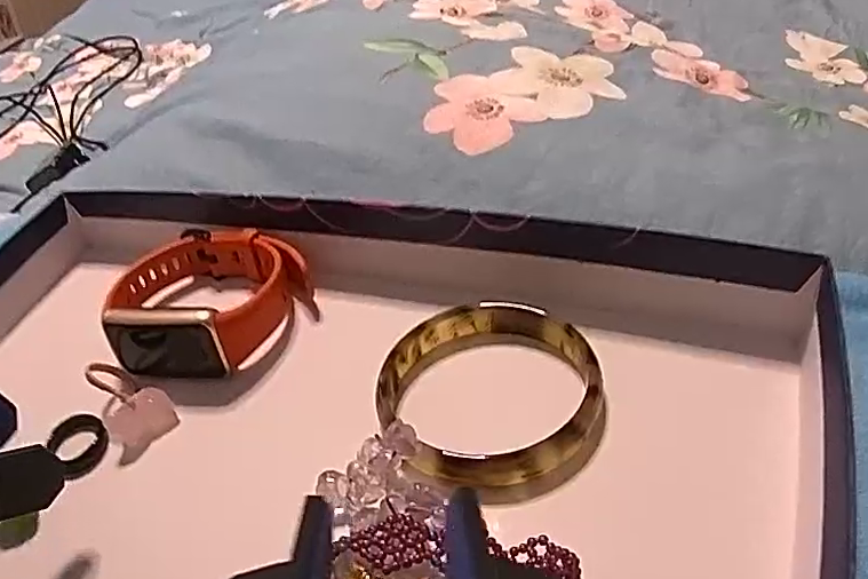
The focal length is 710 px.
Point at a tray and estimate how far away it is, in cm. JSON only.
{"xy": [708, 514], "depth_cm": 15.5}
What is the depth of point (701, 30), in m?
0.599
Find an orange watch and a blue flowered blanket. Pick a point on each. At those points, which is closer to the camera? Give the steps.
Orange watch: pixel (154, 339), depth ≈ 21.3 cm
Blue flowered blanket: pixel (682, 29), depth ≈ 59.9 cm
Depths: 21.3 < 59.9
Closer: orange watch
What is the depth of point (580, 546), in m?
0.156
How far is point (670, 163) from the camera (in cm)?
38.2
